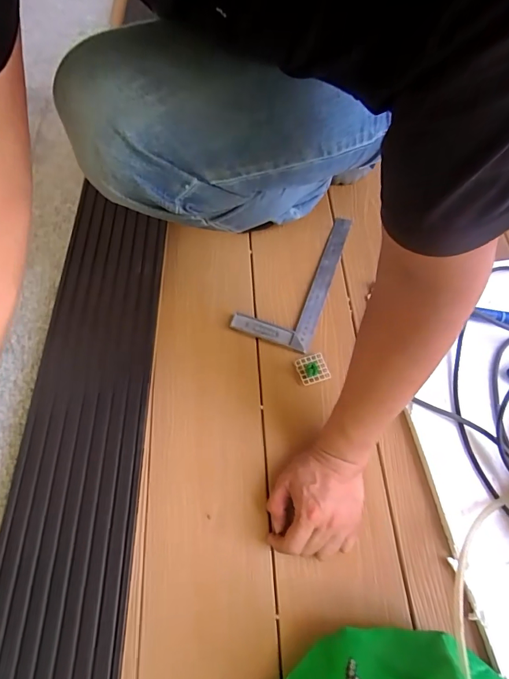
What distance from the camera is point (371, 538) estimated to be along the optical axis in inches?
19.33

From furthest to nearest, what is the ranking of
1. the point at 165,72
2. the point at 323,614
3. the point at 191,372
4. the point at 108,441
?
the point at 191,372 > the point at 108,441 > the point at 323,614 > the point at 165,72

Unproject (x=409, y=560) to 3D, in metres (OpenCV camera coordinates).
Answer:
(0.191, 0.272, 0.485)

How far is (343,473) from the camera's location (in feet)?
1.565

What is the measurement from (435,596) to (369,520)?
106 millimetres

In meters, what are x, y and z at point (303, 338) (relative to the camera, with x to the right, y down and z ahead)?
(0.075, -0.001, 0.598)

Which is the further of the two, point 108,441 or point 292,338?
point 292,338

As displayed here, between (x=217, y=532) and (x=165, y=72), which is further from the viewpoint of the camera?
(x=217, y=532)

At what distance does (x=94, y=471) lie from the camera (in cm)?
48.5

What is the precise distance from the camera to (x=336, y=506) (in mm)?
454

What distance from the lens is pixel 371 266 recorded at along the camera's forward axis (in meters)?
0.686

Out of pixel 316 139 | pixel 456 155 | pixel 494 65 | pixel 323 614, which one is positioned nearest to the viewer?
pixel 494 65

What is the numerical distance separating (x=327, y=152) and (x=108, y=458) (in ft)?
1.418

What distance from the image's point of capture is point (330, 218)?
2.360 feet

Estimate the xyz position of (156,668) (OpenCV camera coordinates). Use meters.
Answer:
(-0.104, 0.349, 0.417)

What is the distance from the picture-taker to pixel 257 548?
0.478 metres

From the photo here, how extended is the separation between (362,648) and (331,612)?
2.38 inches

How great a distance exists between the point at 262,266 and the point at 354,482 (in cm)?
36.9

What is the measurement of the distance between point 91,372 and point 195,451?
180 millimetres

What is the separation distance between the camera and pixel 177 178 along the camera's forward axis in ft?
1.112

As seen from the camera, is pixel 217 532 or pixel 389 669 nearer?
pixel 389 669

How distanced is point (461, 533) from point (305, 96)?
50.7 centimetres

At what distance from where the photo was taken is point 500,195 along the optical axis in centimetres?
25.3
